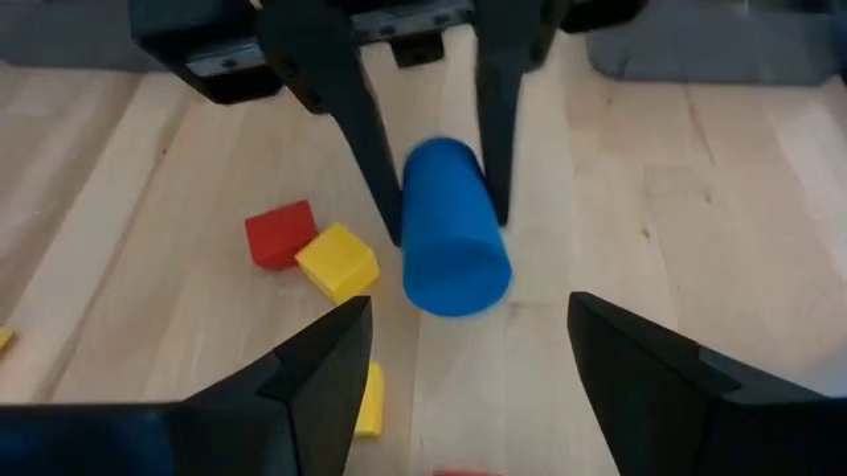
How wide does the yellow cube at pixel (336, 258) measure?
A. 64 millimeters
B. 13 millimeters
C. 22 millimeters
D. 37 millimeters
D. 37 millimeters
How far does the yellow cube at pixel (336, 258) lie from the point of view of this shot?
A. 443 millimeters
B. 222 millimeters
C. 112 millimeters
B. 222 millimeters
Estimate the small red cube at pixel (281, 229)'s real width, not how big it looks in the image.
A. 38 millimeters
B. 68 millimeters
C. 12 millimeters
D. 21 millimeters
A. 38 millimeters
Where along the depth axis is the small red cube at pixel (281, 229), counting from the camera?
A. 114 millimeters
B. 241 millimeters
B. 241 millimeters
